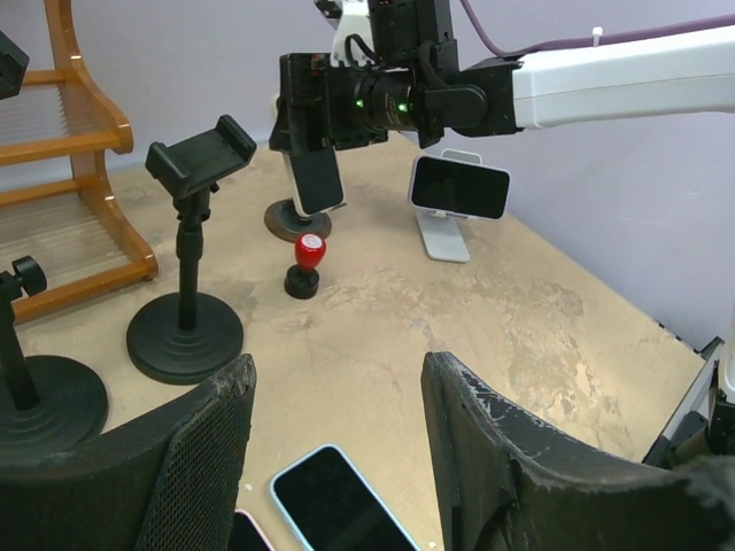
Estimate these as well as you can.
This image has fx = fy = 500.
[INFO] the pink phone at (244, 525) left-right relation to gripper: left
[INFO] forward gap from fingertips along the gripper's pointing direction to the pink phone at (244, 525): 1.4 inches
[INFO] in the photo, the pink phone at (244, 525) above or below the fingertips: below
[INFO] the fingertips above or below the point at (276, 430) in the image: above
